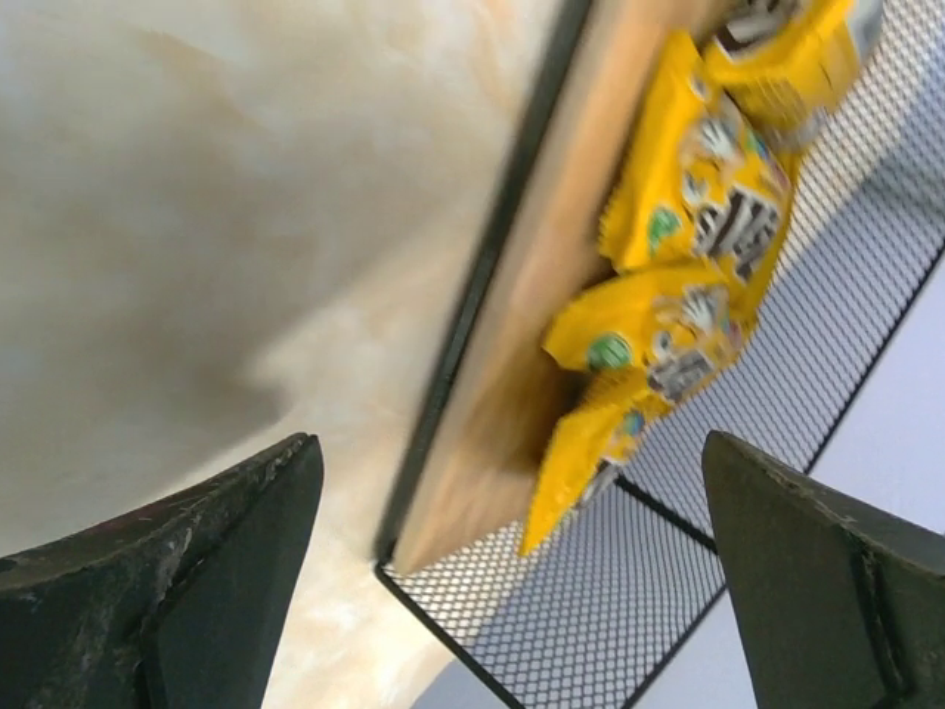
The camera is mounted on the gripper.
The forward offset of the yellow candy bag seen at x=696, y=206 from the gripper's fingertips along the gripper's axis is 3 in.
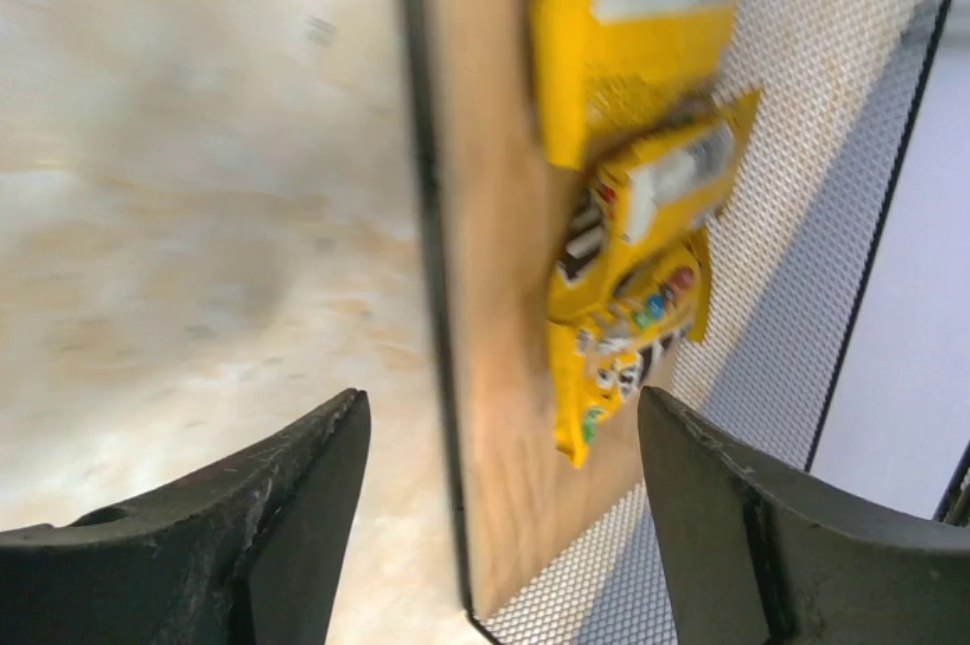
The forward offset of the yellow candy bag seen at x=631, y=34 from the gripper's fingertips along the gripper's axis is 4 in.
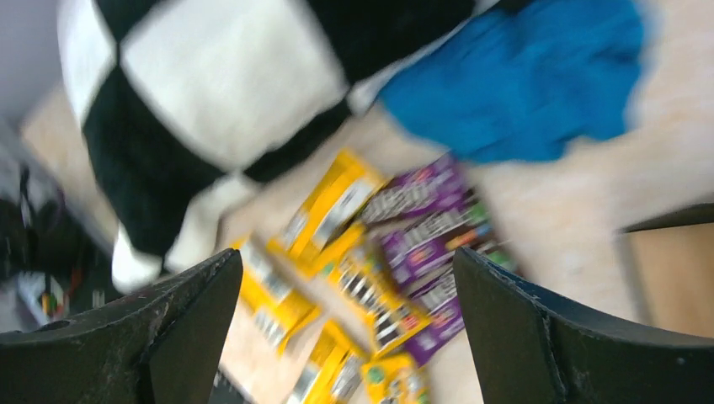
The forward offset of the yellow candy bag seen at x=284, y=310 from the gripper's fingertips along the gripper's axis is 3 in.
